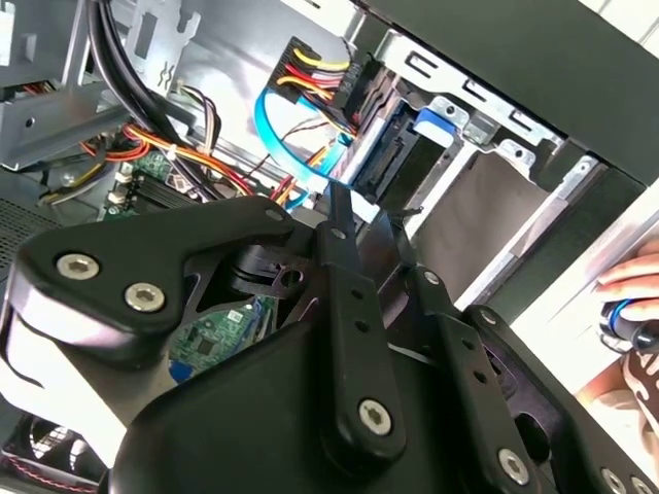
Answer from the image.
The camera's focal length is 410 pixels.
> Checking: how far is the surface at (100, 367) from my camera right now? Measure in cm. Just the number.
6.6
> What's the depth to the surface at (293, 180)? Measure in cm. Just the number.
27.7
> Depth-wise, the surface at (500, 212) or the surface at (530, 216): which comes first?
surface at (530, 216)
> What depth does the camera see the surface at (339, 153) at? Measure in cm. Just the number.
25.1
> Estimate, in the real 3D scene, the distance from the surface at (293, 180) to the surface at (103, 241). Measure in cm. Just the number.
20.8
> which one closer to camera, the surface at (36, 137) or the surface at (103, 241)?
surface at (103, 241)
